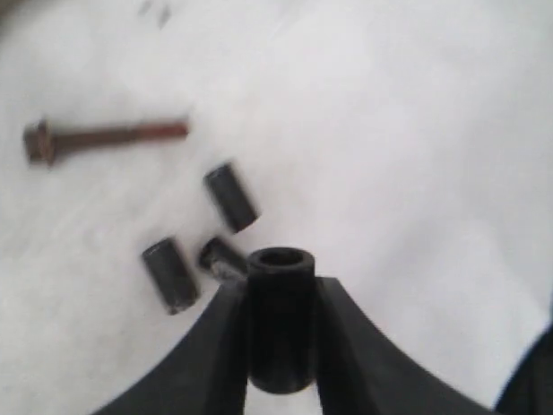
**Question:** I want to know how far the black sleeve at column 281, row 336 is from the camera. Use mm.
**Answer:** 103 mm

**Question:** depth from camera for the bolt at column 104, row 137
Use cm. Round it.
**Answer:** 17 cm

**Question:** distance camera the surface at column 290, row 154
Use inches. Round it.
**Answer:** 8 in

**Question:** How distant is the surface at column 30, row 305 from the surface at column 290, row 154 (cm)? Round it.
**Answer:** 12 cm

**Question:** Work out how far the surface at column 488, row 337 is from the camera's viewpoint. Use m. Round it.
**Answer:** 0.28 m

